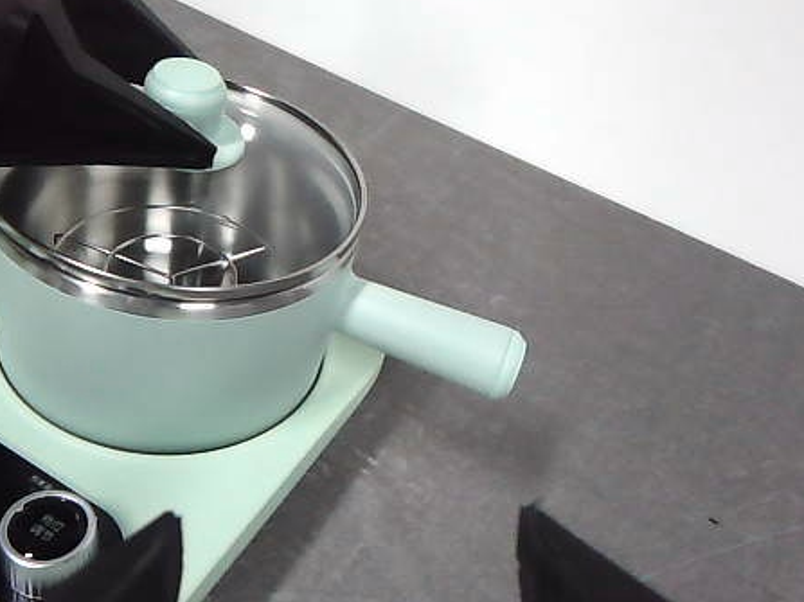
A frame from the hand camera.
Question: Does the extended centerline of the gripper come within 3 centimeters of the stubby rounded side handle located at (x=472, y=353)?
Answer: No

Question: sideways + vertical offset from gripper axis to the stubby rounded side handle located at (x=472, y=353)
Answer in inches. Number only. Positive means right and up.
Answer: 2.0, -2.2

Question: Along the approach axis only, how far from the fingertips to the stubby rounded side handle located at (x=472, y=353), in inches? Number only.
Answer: 8.3

